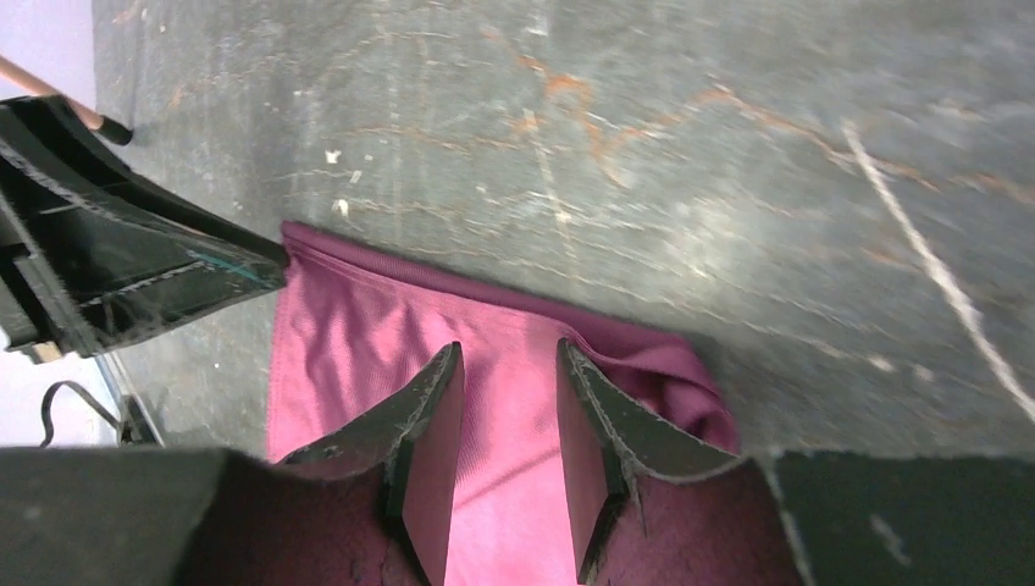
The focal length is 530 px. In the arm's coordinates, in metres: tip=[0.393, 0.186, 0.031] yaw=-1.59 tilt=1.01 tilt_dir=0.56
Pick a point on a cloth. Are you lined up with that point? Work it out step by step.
Cloth: pixel (371, 310)
Going straight down, the gripper lands at: (552, 343)
Offset right in the image ≈ -0.100 m
Offset up in the image ≈ 0.002 m
Image right, in the arm's axes = (cos(yaw), sin(yaw)) = (cos(-1.59), sin(-1.59)) = (-0.019, -1.000)
Image up, in the arm's axes = (-sin(yaw), cos(yaw)) = (1.000, -0.019)
Move = offset right × image right + offset up × image up = -0.100 × (-0.019, -1.000) + 0.002 × (1.000, -0.019) = (0.004, 0.100) m
Target = tip + move = (0.393, 0.186) + (0.004, 0.100) = (0.397, 0.286) m
Distance to move = √(0.004² + 0.100²) = 0.100 m
Lined up (within 0.02 m)? 0.100 ≥ 0.02, so no
